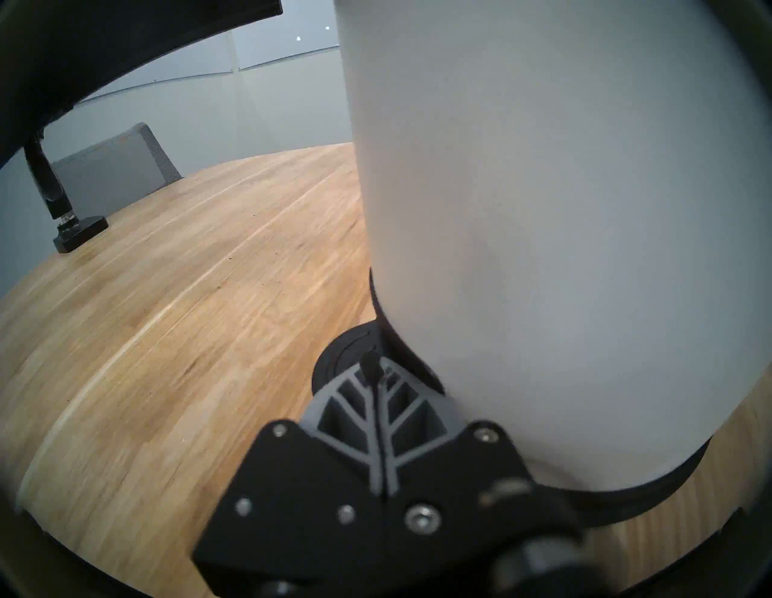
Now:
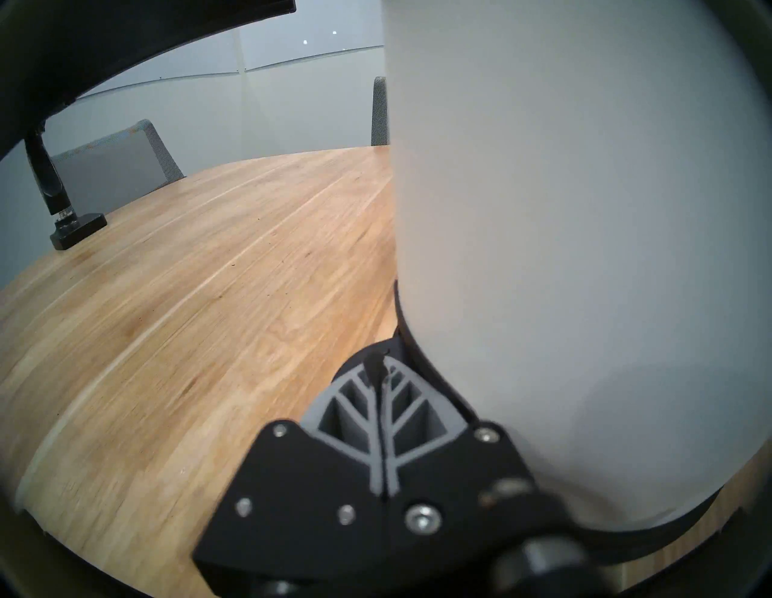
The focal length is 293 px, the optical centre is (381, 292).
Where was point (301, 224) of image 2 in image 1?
[294, 218]
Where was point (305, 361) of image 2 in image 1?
[296, 340]
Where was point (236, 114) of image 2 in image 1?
[231, 113]
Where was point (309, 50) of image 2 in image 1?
[301, 47]
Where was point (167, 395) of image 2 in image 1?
[170, 375]
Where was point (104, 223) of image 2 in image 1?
[105, 225]
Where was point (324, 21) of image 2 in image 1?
[316, 18]
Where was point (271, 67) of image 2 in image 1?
[264, 66]
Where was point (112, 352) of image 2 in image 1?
[118, 341]
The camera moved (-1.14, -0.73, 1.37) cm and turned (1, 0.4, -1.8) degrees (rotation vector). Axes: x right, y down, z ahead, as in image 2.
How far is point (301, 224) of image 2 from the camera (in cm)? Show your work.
Match in image 1: (294, 218)
Lens distortion: small
Corrected for the turn = (294, 218) rotated by (-1, -0.4, 1.8) degrees = (294, 221)
Disparity in x = 294 - 301 = -7 px, too small to triangulate
Estimated depth ≈ 32.3 cm
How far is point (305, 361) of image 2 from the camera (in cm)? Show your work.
Match in image 1: (296, 340)
Lens distortion: small
Corrected for the turn = (296, 340) rotated by (-1, -0.4, 1.8) degrees = (292, 343)
Disparity in y = 343 - 361 = -18 px
Pixels from centre = 343 - 292 = 51 px
Depth = (focal length * move down - pixels from centre * move ahead) / disparity = (293 * (-0.73) - 51 * 1.37) / (-18) = (-213.89 - 69.87) / (-18) = -283.76 / (-18) = 15.8 cm
